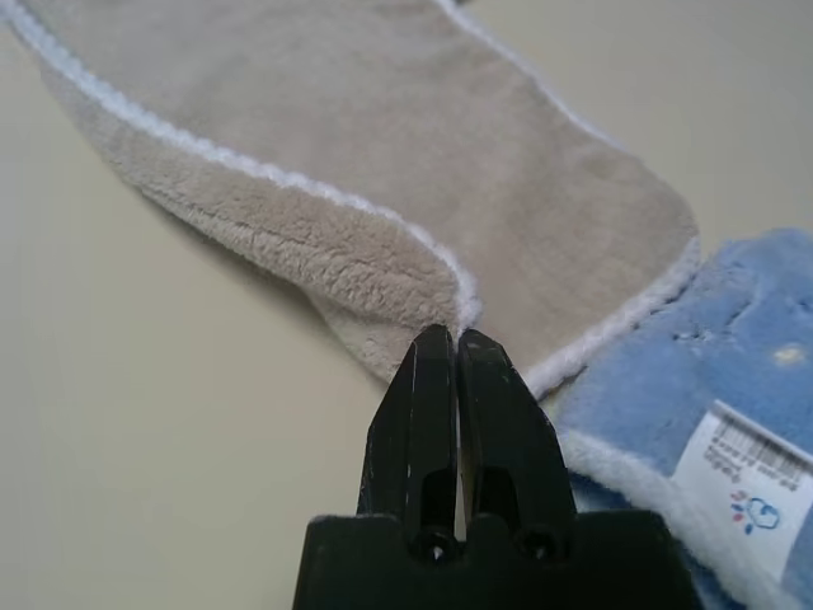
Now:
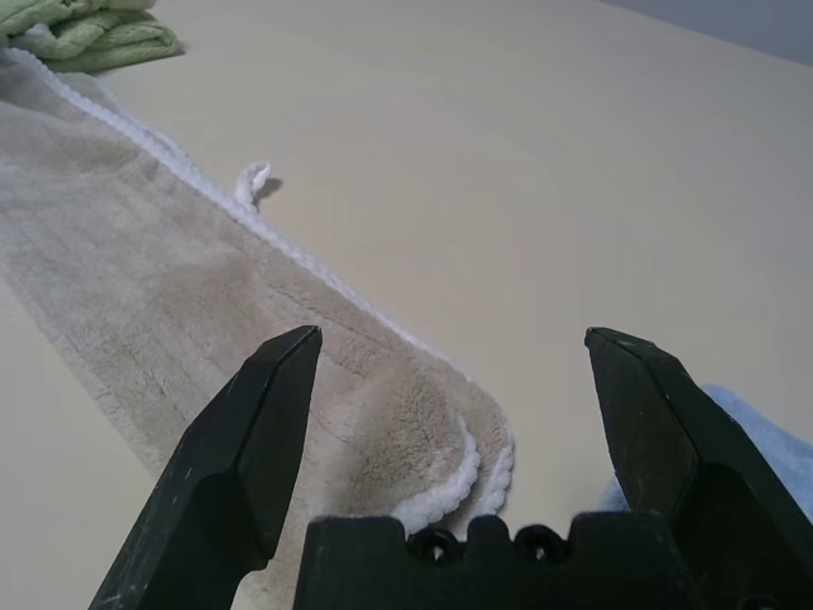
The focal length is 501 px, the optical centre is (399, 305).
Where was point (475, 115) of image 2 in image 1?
out of view
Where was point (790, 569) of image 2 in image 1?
on the gripper
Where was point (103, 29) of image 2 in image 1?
out of view
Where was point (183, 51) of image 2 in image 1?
out of view
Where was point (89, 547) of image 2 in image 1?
[136, 320]
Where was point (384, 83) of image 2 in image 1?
out of view
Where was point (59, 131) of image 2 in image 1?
out of view
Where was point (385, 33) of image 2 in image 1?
out of view
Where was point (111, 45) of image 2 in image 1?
out of view
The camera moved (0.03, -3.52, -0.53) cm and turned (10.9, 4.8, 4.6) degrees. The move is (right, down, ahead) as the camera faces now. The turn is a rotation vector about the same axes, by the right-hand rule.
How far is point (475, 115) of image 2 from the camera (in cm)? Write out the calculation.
In image 1: out of view, so can't triangulate
Depth ≈ 47.9 cm
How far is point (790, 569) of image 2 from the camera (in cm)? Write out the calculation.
In image 1: it moves with the camera, so can't triangulate
Depth ≈ 6.3 cm
